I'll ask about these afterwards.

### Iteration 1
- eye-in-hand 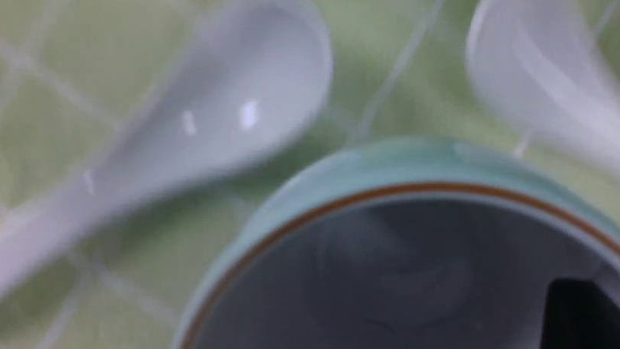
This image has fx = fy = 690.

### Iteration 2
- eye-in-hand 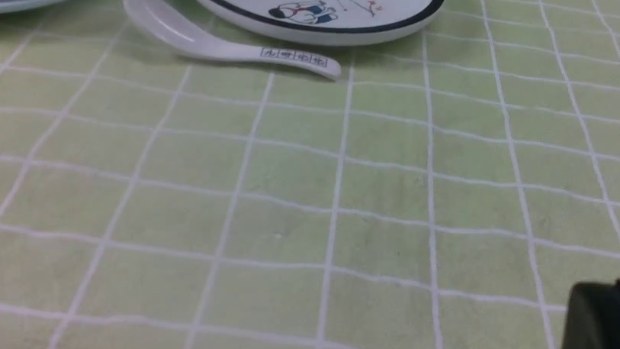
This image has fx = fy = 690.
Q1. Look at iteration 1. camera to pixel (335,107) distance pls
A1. 21.9 centimetres

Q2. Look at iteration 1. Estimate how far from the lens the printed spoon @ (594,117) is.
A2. 21.3 centimetres

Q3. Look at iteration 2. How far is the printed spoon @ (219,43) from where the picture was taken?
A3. 42.8 centimetres

